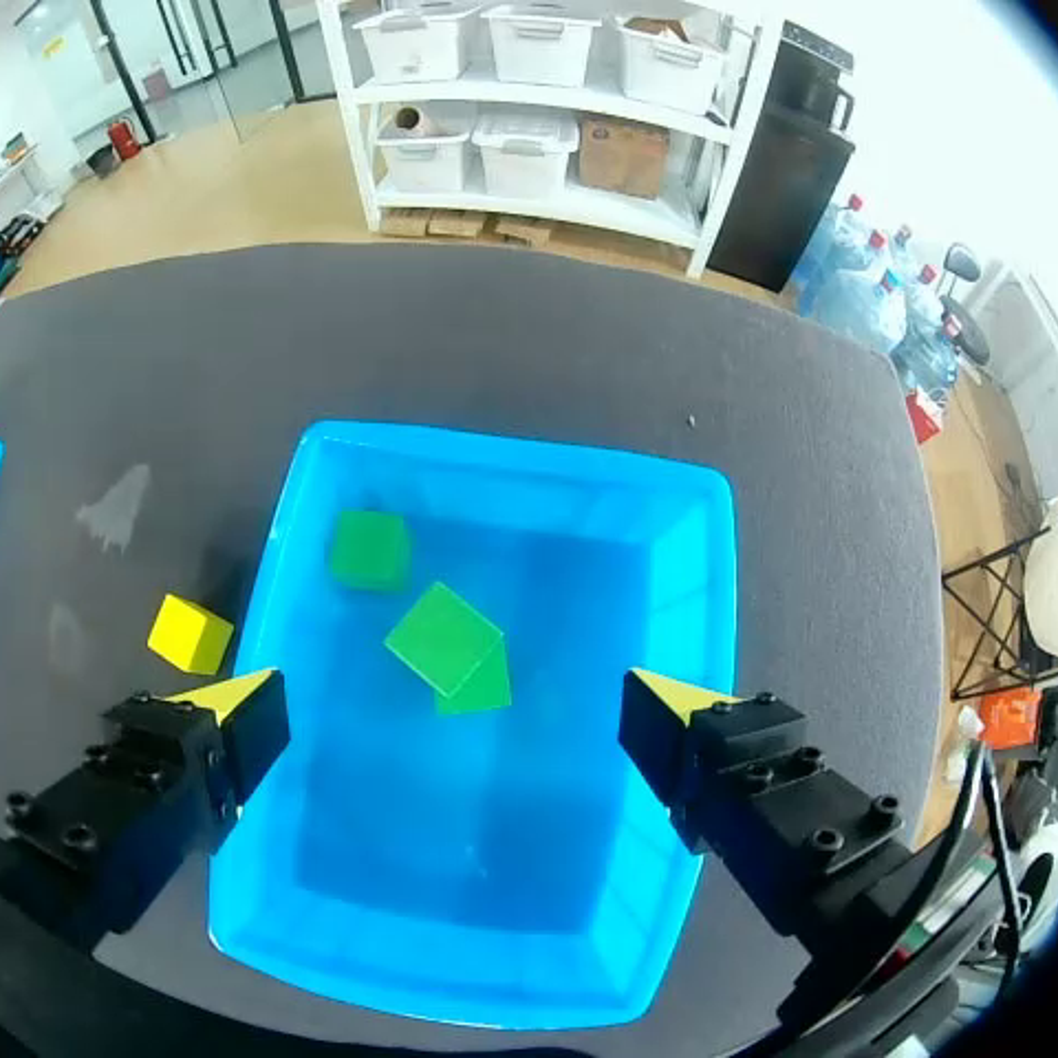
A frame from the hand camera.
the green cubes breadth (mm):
30
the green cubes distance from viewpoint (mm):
148
